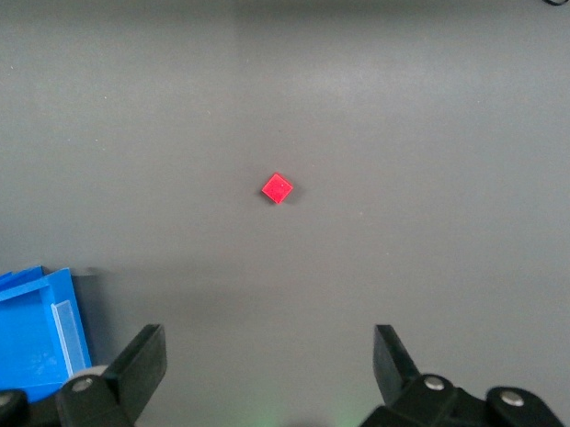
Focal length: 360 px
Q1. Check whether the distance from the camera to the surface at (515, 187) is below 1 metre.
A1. Yes

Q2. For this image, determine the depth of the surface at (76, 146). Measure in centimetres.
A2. 56.9 centimetres

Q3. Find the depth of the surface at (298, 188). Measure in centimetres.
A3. 58.9 centimetres

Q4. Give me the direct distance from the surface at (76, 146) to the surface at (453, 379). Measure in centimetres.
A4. 77.7 centimetres

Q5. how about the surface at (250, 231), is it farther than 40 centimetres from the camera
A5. Yes

